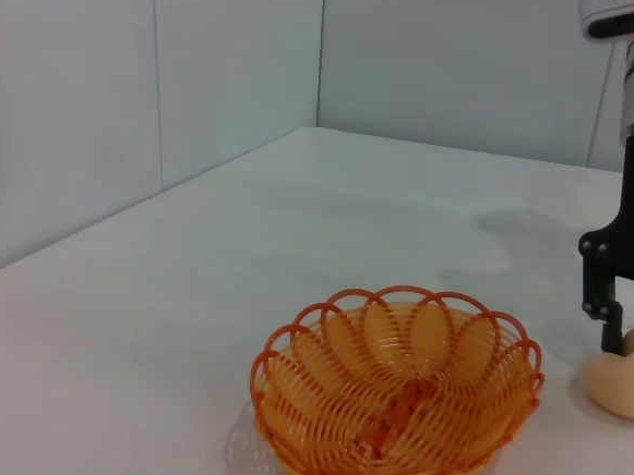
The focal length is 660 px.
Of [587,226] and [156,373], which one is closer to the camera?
[156,373]

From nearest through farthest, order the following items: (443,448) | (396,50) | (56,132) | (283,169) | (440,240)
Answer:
(443,448) → (56,132) → (440,240) → (283,169) → (396,50)

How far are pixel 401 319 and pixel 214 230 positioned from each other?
251 mm

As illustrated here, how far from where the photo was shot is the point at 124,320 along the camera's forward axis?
1.456 feet

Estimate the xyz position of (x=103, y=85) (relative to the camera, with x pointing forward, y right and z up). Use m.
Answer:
(0.555, -0.177, 0.126)

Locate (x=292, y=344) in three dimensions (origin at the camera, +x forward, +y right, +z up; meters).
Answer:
(0.355, -0.013, -0.058)

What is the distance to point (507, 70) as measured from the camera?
0.856 meters

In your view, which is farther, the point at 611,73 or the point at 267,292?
the point at 611,73

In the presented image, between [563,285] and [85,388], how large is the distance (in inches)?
14.85

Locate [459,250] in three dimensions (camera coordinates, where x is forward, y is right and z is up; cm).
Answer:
(59.8, 12.8, -1.1)

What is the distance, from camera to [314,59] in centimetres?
92.1

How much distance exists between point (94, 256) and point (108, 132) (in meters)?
0.117

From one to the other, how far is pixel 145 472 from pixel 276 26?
1.982ft

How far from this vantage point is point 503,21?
2.748ft

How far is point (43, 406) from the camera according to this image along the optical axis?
0.359 meters

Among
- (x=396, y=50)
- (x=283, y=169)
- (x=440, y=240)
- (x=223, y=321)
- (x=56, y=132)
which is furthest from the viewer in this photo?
(x=396, y=50)

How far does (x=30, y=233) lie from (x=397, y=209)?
0.347 metres

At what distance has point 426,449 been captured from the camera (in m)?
0.343

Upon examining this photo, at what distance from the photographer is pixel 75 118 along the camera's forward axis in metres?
0.536

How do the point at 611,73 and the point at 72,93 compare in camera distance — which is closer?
the point at 72,93

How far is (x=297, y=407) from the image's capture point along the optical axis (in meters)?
0.342

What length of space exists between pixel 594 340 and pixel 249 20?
0.495 m

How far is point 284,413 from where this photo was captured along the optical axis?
333 mm
